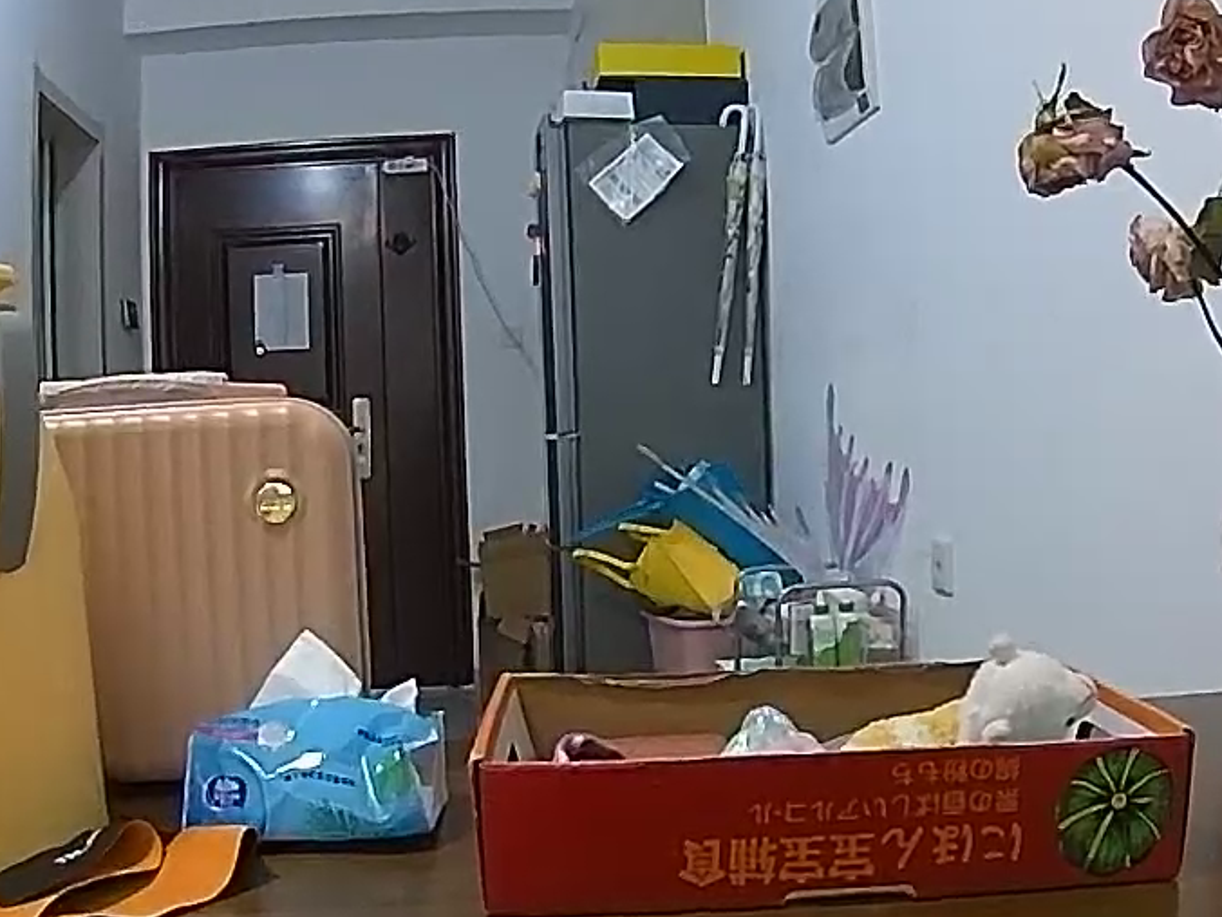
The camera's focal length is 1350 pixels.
Which way would you flick the white plush toy near <1031, 691>, right or left from the camera's view, to shrink its gap to the tissue pack near <311, 775>?
A. left
B. right
Answer:
A. left
Once the photo is flipped top to bottom, which side of the frame holds the shallow red cardboard box near <830, 838>, left or right?
A. left
B. right
Answer:
B. right
Splitting the photo down the middle, which half would be safe to throw away if the white plush toy near <1031, 691> is needed, right or left?
A. left
B. right
Answer:
A. left
Which side of the image, right or left, is farther from the shallow red cardboard box near <830, 838>?
A. left
B. right
Answer:
A. left
